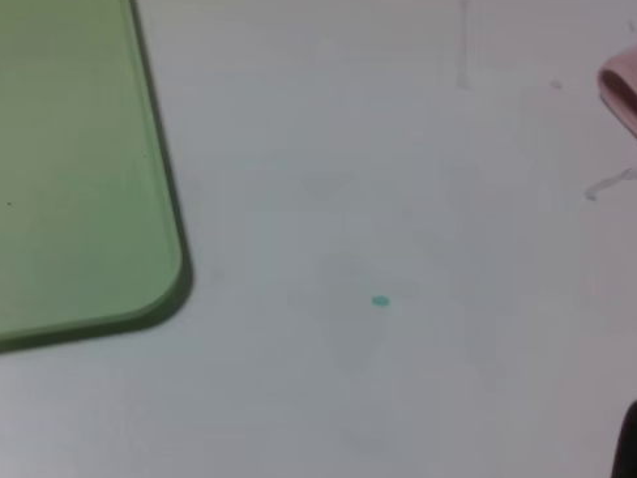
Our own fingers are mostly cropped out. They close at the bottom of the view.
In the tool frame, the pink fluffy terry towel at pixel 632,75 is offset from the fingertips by twenty-two centimetres right, zero centimetres up and thirty-seven centimetres forward.
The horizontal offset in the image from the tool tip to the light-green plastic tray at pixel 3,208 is fourteen centimetres left.
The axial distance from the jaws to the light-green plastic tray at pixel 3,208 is thirty-one centimetres.
